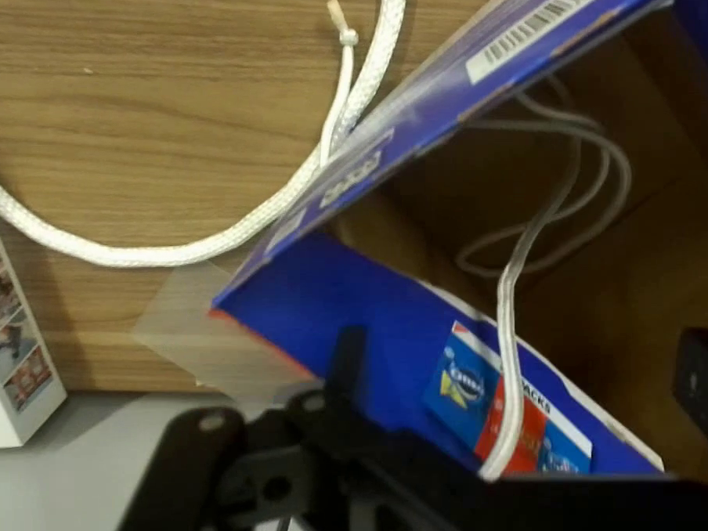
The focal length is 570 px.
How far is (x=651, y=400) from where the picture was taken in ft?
1.080

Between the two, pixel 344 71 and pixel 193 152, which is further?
pixel 193 152

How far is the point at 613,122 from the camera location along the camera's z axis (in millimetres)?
340

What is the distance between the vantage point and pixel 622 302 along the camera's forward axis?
38.8 cm

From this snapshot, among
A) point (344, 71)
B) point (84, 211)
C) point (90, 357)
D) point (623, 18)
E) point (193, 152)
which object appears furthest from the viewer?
point (90, 357)

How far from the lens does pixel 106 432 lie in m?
0.465

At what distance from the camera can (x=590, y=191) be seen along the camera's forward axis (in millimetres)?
356

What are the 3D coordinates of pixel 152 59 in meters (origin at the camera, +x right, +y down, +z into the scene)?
(-0.121, -0.125, 0.366)

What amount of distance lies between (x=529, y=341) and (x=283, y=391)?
0.640ft

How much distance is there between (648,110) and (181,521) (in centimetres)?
34.8

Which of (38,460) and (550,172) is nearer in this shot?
(550,172)

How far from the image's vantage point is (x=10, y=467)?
1.432 ft

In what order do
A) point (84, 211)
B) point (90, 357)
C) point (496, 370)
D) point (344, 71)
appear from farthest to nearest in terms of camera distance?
point (90, 357) > point (84, 211) > point (344, 71) > point (496, 370)

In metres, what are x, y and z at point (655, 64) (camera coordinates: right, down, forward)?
(0.168, -0.112, 0.304)

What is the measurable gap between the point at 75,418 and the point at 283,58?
1.073ft

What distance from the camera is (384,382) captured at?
0.560ft

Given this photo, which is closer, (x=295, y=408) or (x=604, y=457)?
(x=295, y=408)

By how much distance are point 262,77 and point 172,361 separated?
229 mm

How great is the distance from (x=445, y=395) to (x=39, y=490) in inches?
13.90

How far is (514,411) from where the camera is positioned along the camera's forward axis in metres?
0.189

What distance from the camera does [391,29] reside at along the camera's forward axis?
0.335m

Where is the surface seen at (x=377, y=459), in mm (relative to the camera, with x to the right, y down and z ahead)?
(4, 31, 91)

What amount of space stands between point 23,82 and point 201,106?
0.361ft
